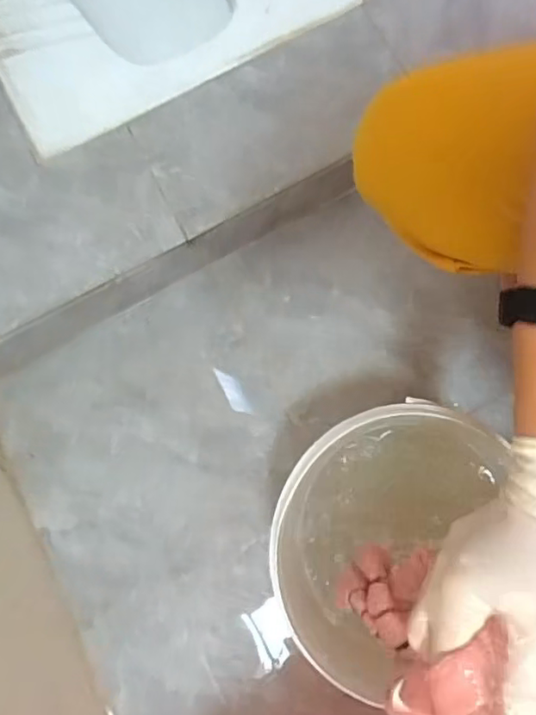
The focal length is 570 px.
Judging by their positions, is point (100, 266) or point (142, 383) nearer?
point (100, 266)

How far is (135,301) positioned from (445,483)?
1.356 feet

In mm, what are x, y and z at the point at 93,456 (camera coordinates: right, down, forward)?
(-189, 109, 701)

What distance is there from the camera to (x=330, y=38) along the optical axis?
0.625 m

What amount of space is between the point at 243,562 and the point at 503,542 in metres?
0.409

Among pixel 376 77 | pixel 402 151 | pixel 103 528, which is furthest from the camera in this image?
pixel 103 528

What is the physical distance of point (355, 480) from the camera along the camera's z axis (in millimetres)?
549

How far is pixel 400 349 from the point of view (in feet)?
2.148

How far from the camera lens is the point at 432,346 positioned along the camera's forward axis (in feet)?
2.126

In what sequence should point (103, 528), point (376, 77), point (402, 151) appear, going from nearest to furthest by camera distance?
point (402, 151), point (376, 77), point (103, 528)

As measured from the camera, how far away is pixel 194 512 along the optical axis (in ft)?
2.201

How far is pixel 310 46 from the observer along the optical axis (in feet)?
2.043

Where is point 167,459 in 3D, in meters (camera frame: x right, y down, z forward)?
(-0.107, 0.113, 0.687)

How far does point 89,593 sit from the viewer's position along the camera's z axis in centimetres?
67.9

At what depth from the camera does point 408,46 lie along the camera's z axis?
62.1 centimetres

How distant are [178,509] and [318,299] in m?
0.282

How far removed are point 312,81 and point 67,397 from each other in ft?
1.498

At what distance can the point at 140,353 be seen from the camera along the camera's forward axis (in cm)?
71.0

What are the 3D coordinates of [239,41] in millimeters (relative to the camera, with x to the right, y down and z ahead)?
(-30, -365, 649)

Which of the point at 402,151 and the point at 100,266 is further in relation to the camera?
the point at 100,266

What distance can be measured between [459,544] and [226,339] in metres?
0.426

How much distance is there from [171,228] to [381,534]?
375mm

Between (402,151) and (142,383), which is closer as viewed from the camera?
(402,151)
